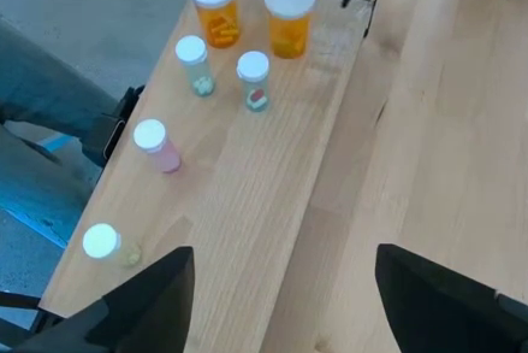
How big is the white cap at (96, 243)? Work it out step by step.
Actual size ≈ 2.7 cm
Edges: (85, 252), (114, 230)
Apparent size = √((114 - 85)² + (252 - 230)²) = 36 px
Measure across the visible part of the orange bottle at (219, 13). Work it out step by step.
Actual size ≈ 3.7 cm
Edges: (199, 15), (237, 12)
Apparent size = √((237 - 199)² + (15 - 12)²) = 38 px
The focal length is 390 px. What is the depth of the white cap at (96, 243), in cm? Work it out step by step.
Depth = focal length · actual size / apparent size = 390 · 2.7 / 36 = 29.2 cm
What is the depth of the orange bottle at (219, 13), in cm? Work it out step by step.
Depth = focal length · actual size / apparent size = 390 · 3.7 / 38 = 38.0 cm
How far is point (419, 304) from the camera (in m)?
0.09
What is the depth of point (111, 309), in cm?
6.8
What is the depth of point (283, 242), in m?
0.34
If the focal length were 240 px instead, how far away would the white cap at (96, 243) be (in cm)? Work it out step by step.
Depth = focal length · actual size / apparent size = 240 · 2.7 / 36 = 18.0 cm
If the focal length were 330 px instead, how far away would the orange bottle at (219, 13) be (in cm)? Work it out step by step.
Depth = focal length · actual size / apparent size = 330 · 3.7 / 38 = 32.1 cm
